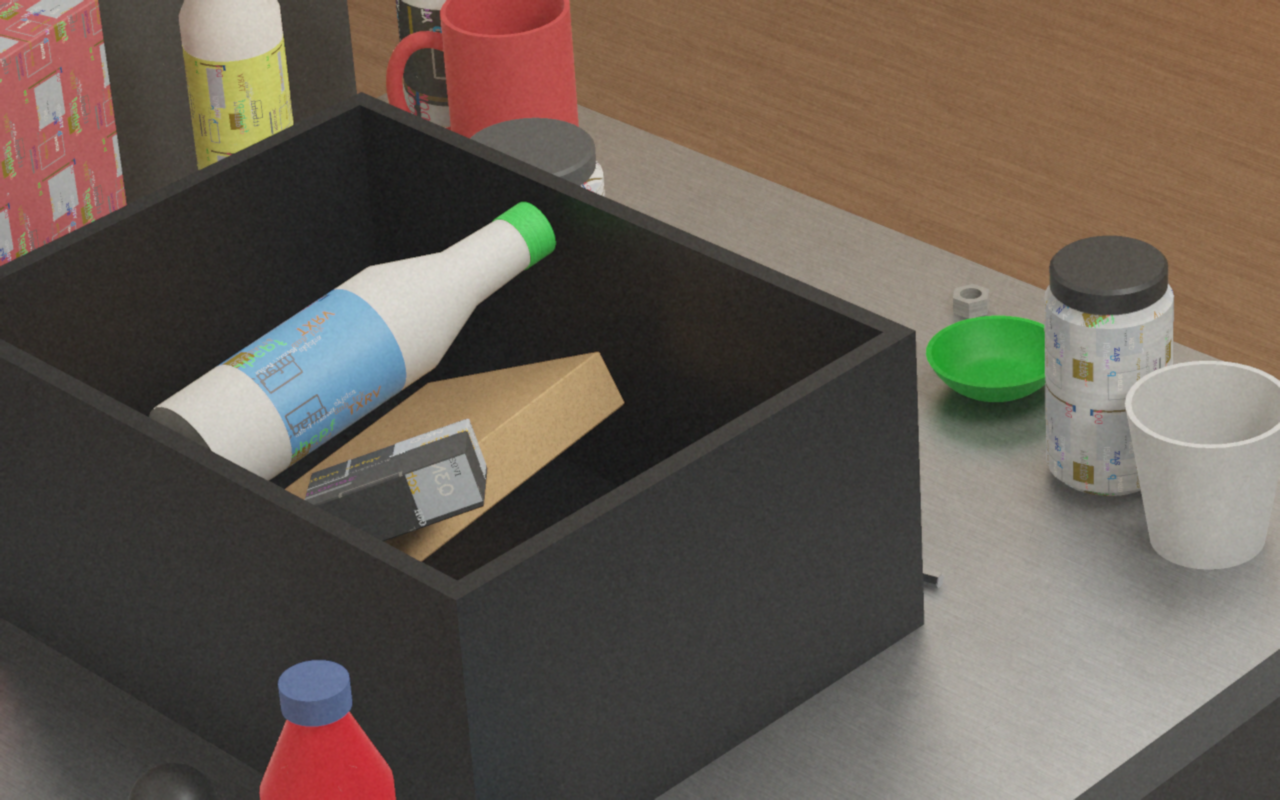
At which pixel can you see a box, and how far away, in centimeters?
(405, 483), 198.4 centimeters

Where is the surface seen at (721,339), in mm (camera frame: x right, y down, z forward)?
(41, -30, 2101)

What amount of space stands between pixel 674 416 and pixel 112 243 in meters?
0.30

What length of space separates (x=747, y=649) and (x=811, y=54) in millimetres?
2557

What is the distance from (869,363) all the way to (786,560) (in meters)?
0.10

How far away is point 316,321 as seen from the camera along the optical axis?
205.3 centimetres

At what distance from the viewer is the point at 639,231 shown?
211.4 cm

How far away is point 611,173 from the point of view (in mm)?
2522

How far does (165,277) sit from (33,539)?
17.3 centimetres

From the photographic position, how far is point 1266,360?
390.6 cm

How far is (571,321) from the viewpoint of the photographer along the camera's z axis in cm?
218.7

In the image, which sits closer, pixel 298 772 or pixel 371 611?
pixel 298 772

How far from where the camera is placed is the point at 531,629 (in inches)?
73.87

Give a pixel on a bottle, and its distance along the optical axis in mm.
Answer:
(350, 349), 2047 mm

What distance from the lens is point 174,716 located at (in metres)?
2.06

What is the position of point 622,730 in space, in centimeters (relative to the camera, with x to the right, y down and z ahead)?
(-0.8, 15.3, 194.9)

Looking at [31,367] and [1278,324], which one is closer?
[31,367]

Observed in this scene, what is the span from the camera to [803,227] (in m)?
2.45
